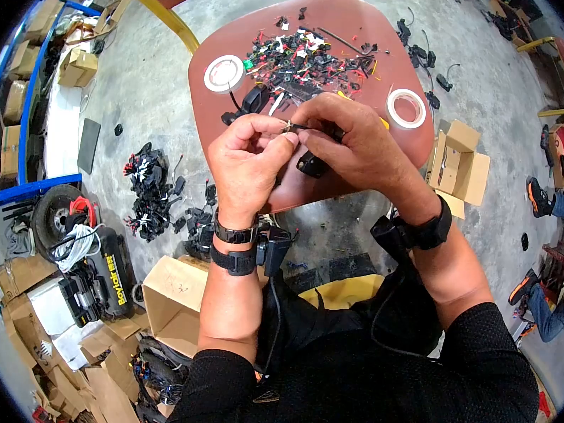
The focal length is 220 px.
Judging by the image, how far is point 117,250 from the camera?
901mm

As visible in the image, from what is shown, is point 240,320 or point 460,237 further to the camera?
point 240,320

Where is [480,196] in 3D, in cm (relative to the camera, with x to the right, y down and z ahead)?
(70.5, -5.6, 53.4)

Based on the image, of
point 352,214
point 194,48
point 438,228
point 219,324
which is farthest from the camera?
point 352,214

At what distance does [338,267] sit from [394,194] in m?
0.576

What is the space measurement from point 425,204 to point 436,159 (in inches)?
19.65

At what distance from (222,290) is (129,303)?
114.6 centimetres

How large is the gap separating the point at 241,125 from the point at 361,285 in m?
0.500

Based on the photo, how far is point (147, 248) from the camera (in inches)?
38.57

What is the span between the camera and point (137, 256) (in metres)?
1.018

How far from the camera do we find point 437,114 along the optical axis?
61.6cm

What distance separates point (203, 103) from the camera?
1.074 feet

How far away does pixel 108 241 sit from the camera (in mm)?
824

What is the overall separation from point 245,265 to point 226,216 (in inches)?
2.68

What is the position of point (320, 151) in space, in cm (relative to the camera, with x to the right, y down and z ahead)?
(3.9, -6.1, 21.2)

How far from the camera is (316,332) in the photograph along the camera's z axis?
41.2cm

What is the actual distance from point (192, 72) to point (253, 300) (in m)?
0.409

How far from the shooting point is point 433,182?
0.568m

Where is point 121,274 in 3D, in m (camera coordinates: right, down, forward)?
(-0.884, 0.341, 0.918)

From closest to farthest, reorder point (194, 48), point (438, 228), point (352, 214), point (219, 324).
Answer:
point (438, 228) < point (219, 324) < point (194, 48) < point (352, 214)

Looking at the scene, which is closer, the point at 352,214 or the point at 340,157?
the point at 340,157

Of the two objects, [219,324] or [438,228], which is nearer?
[438,228]

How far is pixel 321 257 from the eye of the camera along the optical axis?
2.681 ft
